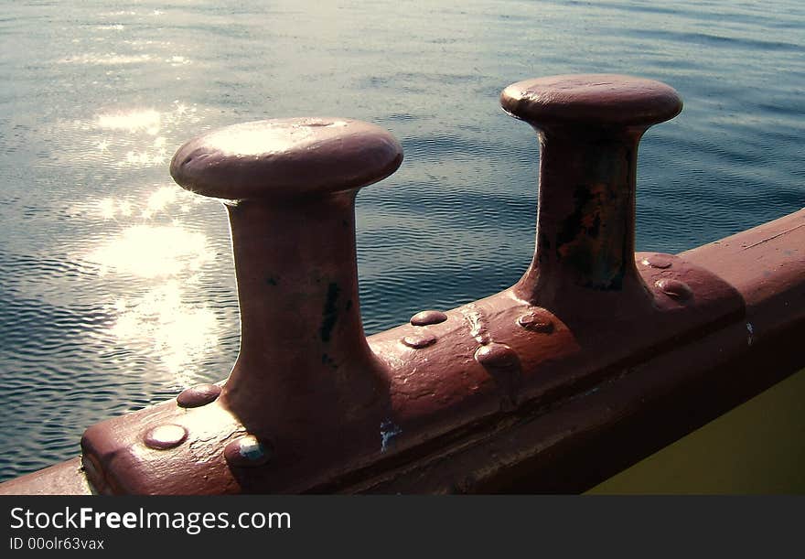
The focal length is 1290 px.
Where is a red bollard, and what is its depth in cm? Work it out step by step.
Pixel: (586, 184)
Edges: (579, 316), (594, 76)
Size in the image = √((594 - 579)² + (316 - 76)²) = 240 px
True size ≈ 26.0 cm
Depth = focal length × true size / size in the image = 1290 × 26.0 / 240 = 139.8 cm
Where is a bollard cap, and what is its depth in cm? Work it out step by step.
Pixel: (285, 159)
Edges: (170, 166), (401, 150)
Size in the image = √((401 - 170)² + (166 - 150)²) = 232 px
True size ≈ 20.0 cm
Depth = focal length × true size / size in the image = 1290 × 20.0 / 232 = 111.2 cm
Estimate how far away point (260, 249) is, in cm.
114.2
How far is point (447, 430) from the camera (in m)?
1.21
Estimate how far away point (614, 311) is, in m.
1.41
